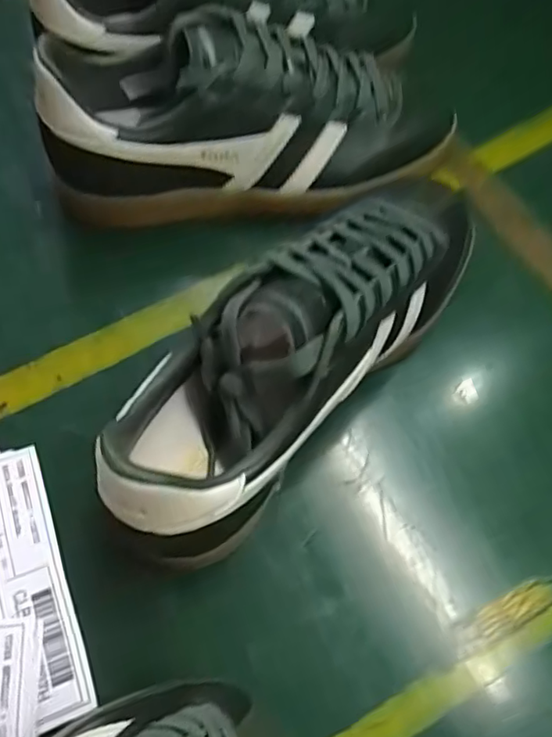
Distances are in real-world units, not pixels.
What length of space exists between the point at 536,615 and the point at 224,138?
0.300 m

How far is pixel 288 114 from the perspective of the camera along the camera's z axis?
1.100 ft

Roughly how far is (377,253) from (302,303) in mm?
59

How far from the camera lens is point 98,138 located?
0.319 metres

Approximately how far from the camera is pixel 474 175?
1.330ft

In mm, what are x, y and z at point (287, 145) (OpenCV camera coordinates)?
(7, -132, 347)

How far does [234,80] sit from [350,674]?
0.304m

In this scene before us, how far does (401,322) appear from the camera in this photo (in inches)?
11.39

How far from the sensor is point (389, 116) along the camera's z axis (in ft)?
1.199

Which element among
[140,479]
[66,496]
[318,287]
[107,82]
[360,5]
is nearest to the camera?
[140,479]

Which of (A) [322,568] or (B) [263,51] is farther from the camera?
(B) [263,51]

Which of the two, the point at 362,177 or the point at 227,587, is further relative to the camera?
the point at 362,177

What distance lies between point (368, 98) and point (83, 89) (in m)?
0.171

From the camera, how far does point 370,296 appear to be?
0.259m

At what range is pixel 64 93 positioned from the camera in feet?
0.988

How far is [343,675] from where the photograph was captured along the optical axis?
0.275 meters

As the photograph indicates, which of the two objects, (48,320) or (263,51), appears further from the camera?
(48,320)

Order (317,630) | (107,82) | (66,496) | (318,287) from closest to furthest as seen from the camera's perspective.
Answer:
(318,287) → (317,630) → (66,496) → (107,82)

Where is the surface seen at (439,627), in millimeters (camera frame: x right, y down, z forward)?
(80, 126, 285)

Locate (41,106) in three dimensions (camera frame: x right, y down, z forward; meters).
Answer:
(-0.126, -0.141, 0.316)

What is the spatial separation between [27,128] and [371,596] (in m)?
0.375

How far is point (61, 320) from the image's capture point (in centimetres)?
36.0

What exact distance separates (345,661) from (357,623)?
0.018 m
